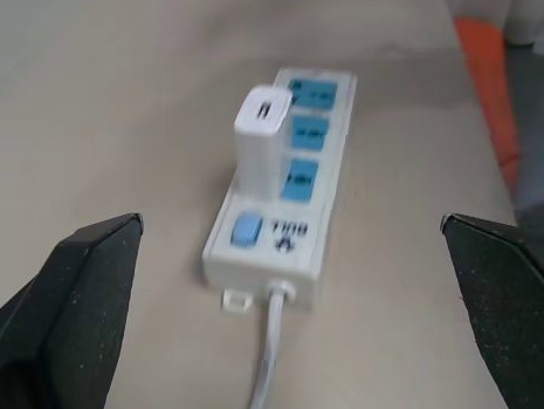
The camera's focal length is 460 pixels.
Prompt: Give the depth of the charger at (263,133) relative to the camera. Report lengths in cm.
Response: 18.3 centimeters

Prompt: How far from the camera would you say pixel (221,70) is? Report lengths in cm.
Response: 33.2 centimeters

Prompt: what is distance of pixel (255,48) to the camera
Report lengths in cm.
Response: 35.2 centimeters

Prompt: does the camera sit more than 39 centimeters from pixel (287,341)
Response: No

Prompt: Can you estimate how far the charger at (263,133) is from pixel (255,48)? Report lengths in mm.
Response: 193 millimeters

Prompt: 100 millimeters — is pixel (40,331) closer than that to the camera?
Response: Yes

